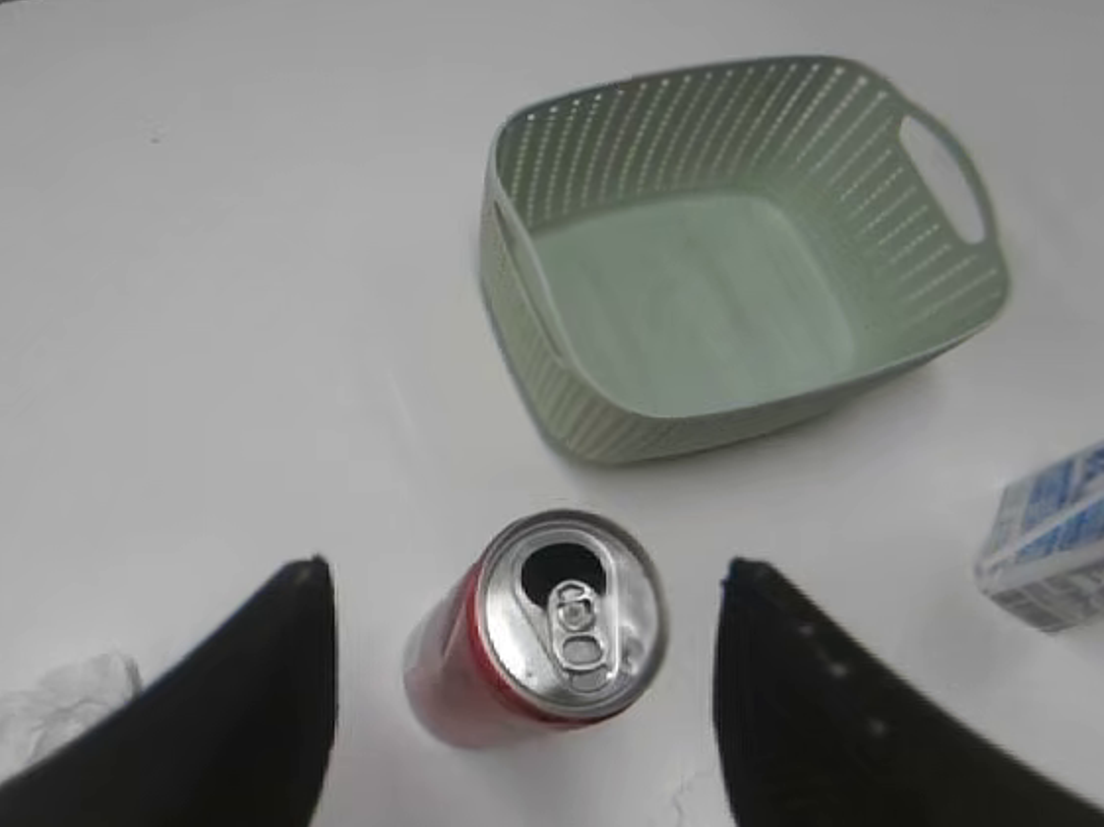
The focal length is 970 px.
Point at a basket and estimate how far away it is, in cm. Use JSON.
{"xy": [723, 249], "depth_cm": 48.9}
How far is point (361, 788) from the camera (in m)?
0.353
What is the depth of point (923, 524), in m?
0.451
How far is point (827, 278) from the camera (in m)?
0.491
